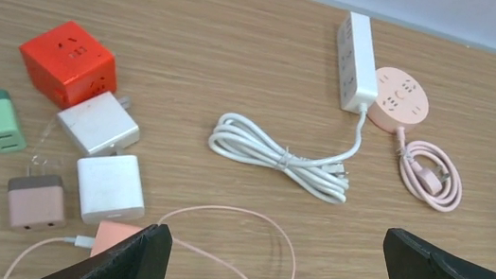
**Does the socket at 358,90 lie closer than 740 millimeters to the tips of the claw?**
Yes

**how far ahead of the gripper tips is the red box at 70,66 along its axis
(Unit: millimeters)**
That'd be 229 millimeters.

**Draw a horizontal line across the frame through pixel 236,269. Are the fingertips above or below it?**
In the frame, the fingertips are above pixel 236,269.

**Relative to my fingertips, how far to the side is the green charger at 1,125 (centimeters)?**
About 24.4 centimeters to the left, I think.

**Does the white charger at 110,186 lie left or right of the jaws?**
I'm going with left.

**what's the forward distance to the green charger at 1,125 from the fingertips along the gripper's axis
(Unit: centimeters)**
Approximately 17.1 centimeters.

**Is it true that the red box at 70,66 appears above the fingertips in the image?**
Yes.

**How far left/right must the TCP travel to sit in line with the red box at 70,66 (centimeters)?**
Something like 19.5 centimeters to the left.

